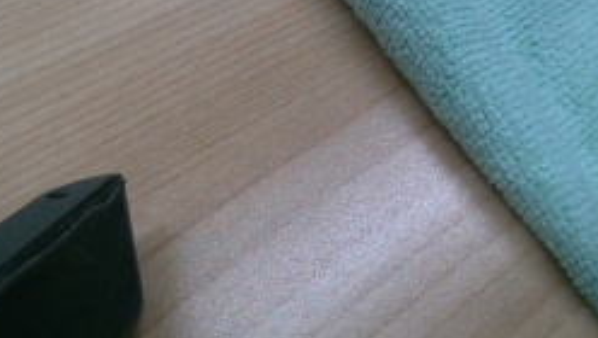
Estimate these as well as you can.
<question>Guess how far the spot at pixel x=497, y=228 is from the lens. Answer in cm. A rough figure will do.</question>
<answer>The camera is 10 centimetres from the spot at pixel x=497, y=228.</answer>
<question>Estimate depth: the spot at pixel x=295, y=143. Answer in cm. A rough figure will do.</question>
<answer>That's 11 centimetres.</answer>
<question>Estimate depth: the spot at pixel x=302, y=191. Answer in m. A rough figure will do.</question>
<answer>0.10 metres or so.</answer>
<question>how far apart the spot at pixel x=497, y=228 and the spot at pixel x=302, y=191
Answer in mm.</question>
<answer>roughly 39 millimetres</answer>
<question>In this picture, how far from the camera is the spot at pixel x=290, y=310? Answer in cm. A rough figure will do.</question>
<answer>9 centimetres or so.</answer>
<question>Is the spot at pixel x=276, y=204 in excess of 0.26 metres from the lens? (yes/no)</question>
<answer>No</answer>
